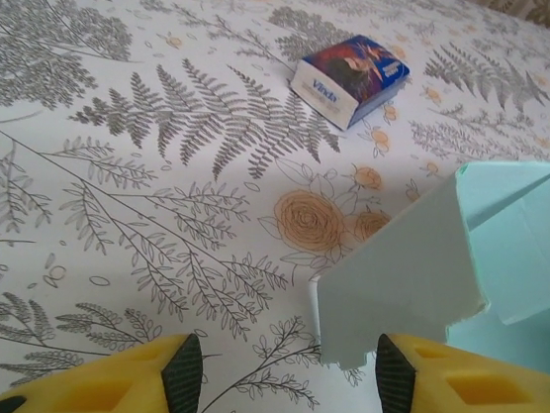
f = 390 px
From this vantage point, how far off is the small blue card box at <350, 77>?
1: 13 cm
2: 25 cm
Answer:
2
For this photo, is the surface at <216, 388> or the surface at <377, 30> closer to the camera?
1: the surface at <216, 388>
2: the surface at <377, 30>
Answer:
1
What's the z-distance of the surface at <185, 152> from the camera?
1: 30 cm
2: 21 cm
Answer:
2
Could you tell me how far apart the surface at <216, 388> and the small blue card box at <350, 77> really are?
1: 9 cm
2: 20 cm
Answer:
2
